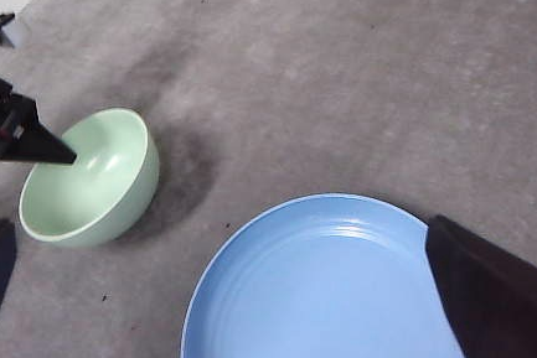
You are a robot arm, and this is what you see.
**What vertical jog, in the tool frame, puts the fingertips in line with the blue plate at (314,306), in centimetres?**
down 20.5

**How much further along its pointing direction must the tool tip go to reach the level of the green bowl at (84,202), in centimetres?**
36.4

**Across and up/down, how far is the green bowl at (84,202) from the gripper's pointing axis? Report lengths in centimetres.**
left 13.1, then down 21.5

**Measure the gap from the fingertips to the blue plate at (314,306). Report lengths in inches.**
11.9

